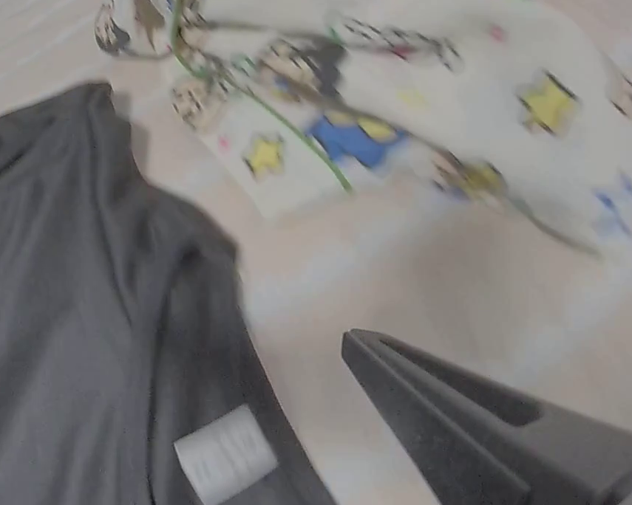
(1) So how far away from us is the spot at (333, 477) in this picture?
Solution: Around 146 millimeters
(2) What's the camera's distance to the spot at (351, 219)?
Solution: Around 181 millimeters
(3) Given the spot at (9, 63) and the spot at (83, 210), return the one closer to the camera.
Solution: The spot at (83, 210)
